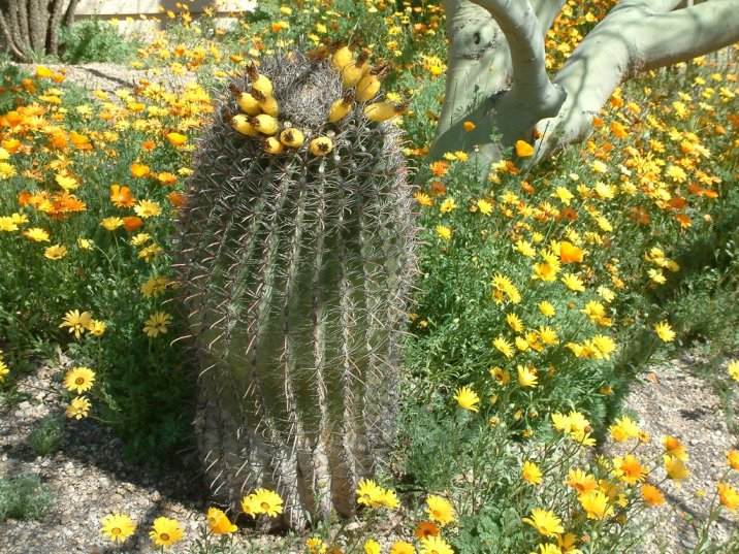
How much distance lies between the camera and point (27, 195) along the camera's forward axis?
10.1 ft

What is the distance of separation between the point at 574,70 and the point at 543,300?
2002mm

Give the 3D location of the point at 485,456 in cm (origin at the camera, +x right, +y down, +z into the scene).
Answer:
(43, 66, 272)

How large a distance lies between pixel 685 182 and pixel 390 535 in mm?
3365

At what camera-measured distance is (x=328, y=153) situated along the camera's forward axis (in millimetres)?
2014

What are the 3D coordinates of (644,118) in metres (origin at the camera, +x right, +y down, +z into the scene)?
(1.98, -1.14, 5.33)

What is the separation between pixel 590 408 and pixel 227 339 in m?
1.79

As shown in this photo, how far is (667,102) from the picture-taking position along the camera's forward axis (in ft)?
19.7

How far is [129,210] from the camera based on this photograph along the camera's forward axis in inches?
135

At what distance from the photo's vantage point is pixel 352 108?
2.05 metres

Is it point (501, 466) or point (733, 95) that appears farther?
point (733, 95)

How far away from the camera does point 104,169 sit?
364cm

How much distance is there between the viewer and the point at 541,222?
12.8 feet

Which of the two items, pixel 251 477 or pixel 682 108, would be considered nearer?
pixel 251 477

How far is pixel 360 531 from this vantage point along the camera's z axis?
2.48 metres

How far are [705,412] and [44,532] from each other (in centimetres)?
303

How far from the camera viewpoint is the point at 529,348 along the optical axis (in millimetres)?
2996

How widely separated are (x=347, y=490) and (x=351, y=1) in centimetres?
584

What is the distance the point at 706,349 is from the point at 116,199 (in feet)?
10.1

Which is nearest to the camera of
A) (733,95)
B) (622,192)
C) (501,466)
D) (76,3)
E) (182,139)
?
(501,466)

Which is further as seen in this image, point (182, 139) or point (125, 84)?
point (125, 84)

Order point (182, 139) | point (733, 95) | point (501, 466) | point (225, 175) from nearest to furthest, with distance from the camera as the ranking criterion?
1. point (225, 175)
2. point (501, 466)
3. point (182, 139)
4. point (733, 95)

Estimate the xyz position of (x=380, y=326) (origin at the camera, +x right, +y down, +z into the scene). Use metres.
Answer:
(0.03, 0.15, 2.30)
